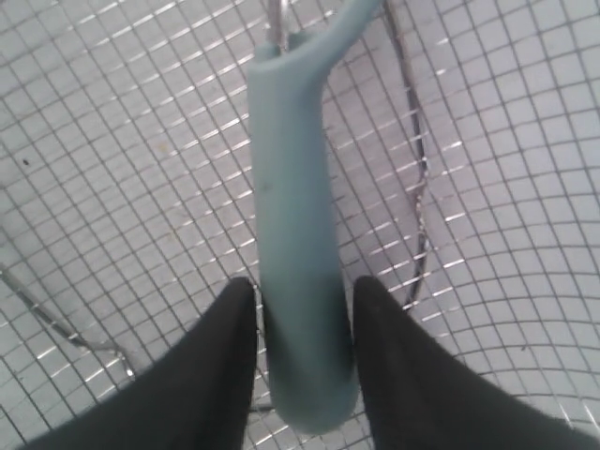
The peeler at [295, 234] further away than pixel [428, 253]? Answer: no
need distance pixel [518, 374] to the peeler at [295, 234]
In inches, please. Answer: 3.9
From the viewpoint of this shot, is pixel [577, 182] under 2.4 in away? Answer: no
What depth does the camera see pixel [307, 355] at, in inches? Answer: 4.1
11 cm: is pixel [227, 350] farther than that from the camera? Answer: no
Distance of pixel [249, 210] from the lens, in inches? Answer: 5.2
